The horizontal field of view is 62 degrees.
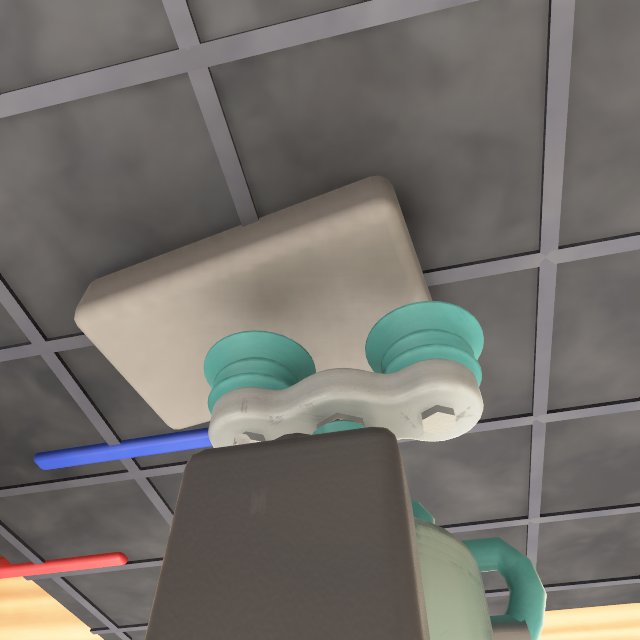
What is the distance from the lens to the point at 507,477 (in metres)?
0.280

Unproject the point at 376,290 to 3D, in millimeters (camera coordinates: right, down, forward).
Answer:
(19, -10, 177)

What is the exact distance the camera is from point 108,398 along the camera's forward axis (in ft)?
0.792

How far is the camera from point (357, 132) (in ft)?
0.541

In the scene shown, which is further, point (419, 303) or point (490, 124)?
point (490, 124)

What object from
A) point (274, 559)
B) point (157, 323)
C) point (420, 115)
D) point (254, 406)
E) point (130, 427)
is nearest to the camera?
point (274, 559)

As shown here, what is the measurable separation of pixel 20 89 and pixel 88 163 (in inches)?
1.04

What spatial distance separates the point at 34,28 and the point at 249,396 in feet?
0.383

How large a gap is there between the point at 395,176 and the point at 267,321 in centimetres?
6.5

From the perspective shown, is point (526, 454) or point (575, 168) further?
point (526, 454)

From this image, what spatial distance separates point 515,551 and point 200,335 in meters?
0.125

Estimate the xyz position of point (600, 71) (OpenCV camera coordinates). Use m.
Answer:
(0.081, -0.071, 0.154)

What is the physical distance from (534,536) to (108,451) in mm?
243

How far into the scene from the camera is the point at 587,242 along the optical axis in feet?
0.619

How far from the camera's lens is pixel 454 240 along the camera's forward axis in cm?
18.9

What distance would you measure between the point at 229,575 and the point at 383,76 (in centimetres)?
13.9

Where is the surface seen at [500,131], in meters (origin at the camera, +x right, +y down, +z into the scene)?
(0.056, -0.058, 0.165)

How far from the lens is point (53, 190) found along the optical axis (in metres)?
0.177

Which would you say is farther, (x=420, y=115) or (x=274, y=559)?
(x=420, y=115)

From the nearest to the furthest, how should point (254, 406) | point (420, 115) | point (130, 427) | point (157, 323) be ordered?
point (254, 406)
point (420, 115)
point (157, 323)
point (130, 427)

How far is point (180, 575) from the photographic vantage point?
0.065 meters

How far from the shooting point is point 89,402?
0.788 feet

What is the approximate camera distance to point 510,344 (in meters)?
0.221
